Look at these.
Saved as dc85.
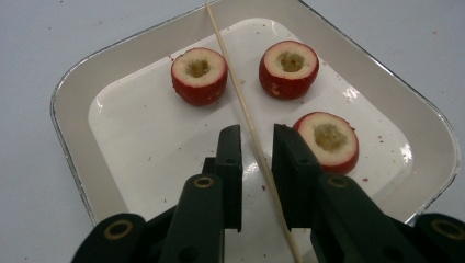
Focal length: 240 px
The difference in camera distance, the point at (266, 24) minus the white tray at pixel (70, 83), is four centimetres.
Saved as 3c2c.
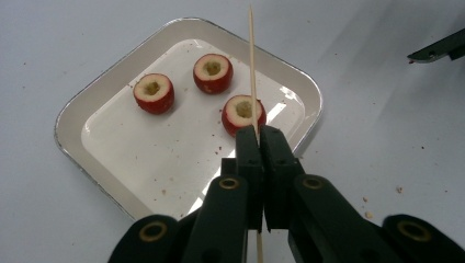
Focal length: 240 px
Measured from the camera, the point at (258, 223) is eight centimetres away.
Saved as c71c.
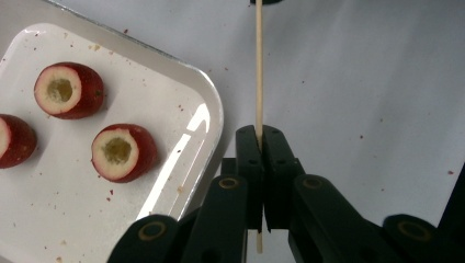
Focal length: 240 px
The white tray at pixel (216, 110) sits thirteen centimetres from the camera.
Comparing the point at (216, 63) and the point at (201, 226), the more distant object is the point at (216, 63).
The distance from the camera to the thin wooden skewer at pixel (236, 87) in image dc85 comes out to thirteen centimetres.
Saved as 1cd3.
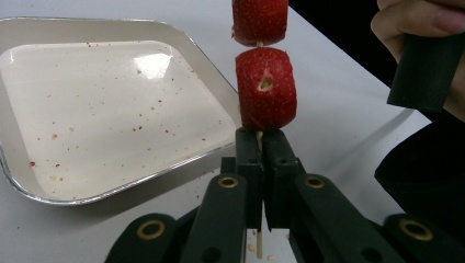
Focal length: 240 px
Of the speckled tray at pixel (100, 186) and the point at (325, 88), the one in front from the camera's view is the speckled tray at pixel (100, 186).
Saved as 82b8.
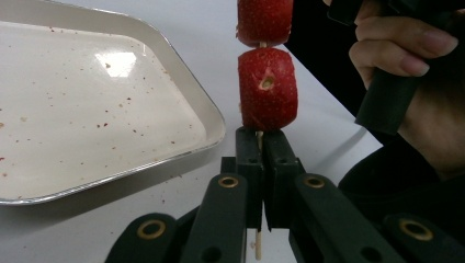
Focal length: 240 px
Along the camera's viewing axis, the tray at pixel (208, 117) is twenty centimetres out.
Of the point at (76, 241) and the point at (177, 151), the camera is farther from the point at (177, 151).
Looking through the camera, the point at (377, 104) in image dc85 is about thirteen centimetres away.
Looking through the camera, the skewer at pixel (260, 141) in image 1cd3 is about nine centimetres away.
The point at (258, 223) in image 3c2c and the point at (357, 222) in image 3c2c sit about three centimetres from each other.
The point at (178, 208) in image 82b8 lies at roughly fifteen centimetres from the camera.
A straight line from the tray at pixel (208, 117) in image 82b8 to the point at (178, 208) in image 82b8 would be eight centimetres long.
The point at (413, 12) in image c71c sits fourteen centimetres from the camera.
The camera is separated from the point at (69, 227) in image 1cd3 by twelve centimetres.
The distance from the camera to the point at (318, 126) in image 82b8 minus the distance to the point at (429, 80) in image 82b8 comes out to seventeen centimetres.
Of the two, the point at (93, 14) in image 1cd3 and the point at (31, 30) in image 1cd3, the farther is the point at (93, 14) in image 1cd3.
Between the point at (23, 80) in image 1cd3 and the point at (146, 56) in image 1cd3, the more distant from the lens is the point at (146, 56) in image 1cd3.
